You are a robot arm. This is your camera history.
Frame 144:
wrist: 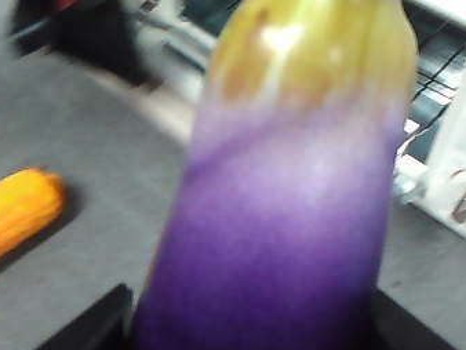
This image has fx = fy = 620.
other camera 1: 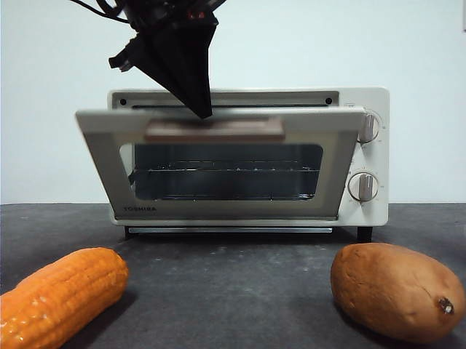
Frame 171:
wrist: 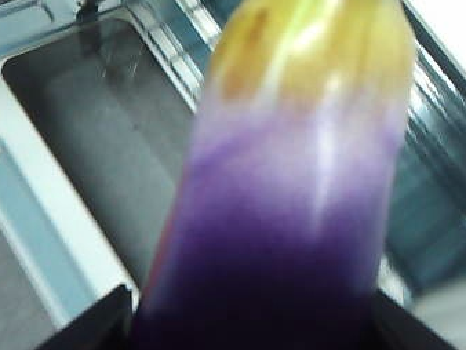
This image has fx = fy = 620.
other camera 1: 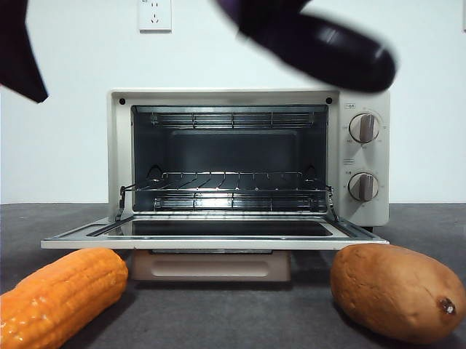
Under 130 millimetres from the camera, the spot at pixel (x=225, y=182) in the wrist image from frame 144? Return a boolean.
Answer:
True
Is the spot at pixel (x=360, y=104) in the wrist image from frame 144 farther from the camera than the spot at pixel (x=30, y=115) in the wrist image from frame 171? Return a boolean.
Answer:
False
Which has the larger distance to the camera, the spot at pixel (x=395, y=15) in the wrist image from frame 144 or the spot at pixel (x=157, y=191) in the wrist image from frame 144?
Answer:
spot at pixel (x=157, y=191) in the wrist image from frame 144
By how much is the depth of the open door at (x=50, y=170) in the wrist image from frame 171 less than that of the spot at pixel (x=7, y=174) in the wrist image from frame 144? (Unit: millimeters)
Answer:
145
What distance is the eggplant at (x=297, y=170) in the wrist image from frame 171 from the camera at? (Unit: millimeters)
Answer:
91
